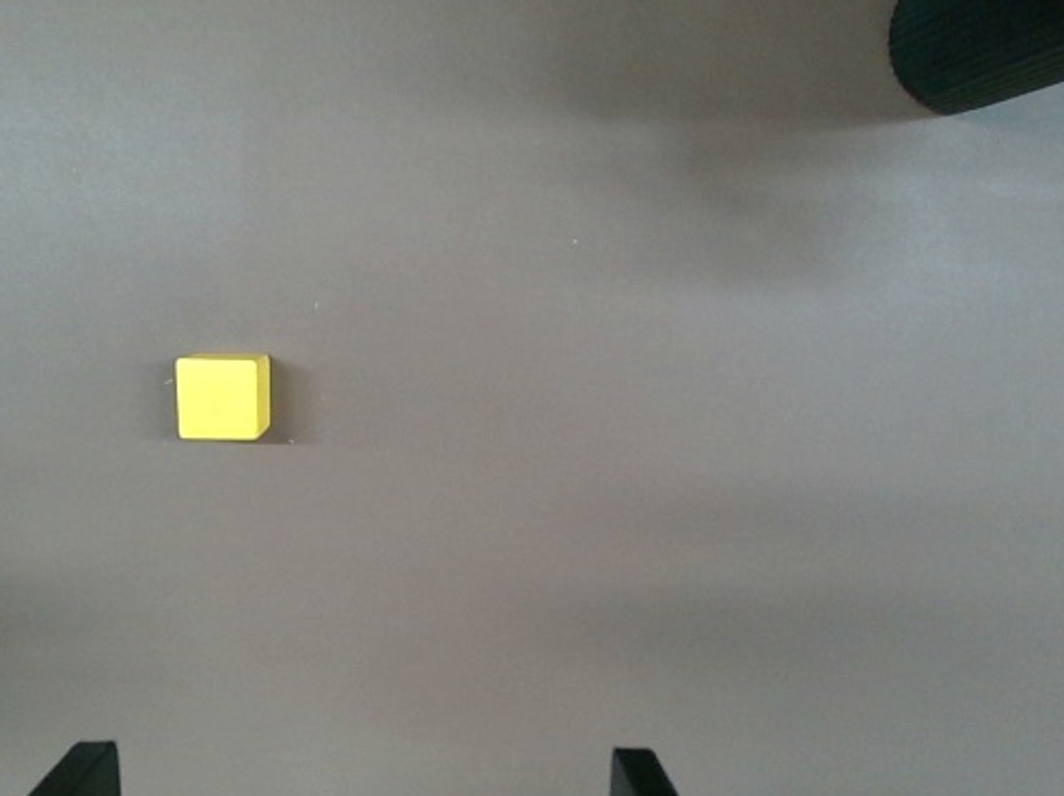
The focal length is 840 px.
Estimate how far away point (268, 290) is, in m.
0.55
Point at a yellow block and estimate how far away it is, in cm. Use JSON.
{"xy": [225, 398], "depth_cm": 50.7}
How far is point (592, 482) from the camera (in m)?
0.58
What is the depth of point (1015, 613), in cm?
59.9
